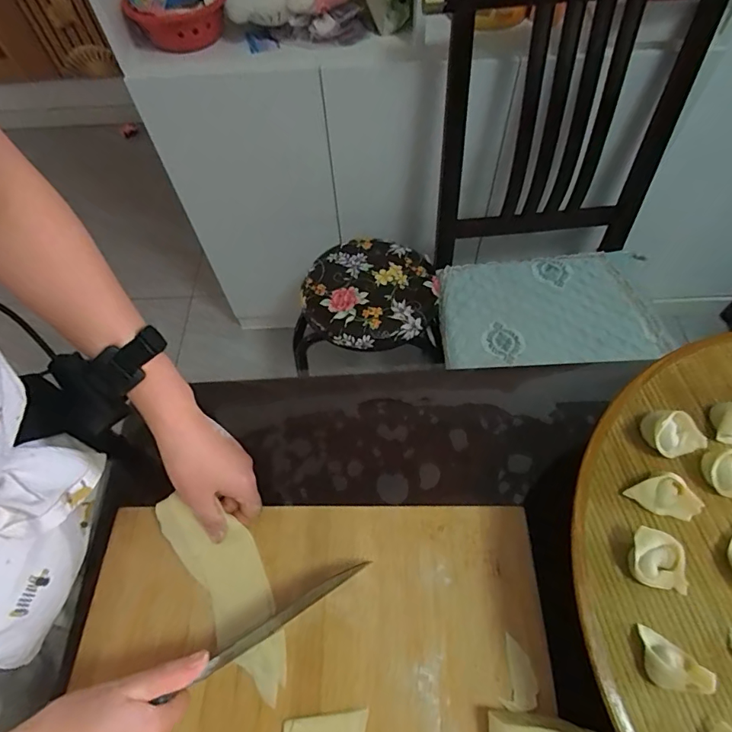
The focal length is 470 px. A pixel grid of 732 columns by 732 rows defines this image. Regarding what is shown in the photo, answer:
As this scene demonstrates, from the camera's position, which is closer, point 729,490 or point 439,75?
point 729,490

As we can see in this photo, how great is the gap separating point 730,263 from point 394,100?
3.699 ft

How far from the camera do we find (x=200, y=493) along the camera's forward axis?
41.3cm

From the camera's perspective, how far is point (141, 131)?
2.193m

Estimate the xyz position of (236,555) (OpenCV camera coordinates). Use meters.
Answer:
(-0.122, 0.178, 0.441)

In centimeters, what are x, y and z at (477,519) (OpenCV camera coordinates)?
(10.9, 14.9, 45.3)

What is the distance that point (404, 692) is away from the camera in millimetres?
386

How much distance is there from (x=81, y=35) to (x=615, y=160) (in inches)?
86.30

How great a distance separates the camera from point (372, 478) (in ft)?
1.660

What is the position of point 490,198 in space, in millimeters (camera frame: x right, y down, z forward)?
(273, -366, 1012)

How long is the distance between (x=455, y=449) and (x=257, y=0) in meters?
0.836

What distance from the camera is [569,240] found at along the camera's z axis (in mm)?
1065

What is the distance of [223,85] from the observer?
2.978 ft

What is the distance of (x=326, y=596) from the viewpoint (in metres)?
0.423

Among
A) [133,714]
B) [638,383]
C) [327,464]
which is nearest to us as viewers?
[133,714]

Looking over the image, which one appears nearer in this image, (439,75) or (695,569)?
(695,569)

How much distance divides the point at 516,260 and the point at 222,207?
0.683 metres

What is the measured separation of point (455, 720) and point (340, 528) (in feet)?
0.582

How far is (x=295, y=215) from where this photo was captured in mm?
1070

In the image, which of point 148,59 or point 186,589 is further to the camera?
point 148,59

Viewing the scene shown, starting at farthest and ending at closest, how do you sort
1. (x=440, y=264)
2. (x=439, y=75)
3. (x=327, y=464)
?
1. (x=440, y=264)
2. (x=439, y=75)
3. (x=327, y=464)

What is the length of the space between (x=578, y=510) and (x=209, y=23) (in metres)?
0.985

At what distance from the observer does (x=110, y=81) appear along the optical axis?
2095 mm
